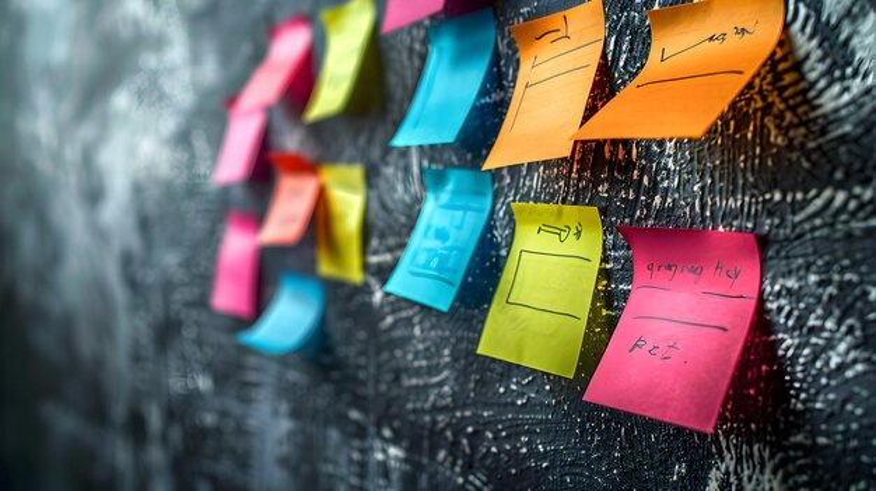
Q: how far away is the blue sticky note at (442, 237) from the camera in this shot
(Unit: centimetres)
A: Around 61.1 centimetres.
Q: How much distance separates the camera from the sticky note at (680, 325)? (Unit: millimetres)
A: Around 483 millimetres.
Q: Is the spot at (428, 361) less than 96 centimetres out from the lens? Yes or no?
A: Yes.
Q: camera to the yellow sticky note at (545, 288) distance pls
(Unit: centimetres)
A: Around 54.7 centimetres.
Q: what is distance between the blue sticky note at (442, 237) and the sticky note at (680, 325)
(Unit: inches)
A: Around 6.4 inches.
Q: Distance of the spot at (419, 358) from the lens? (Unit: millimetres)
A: Around 661 millimetres.
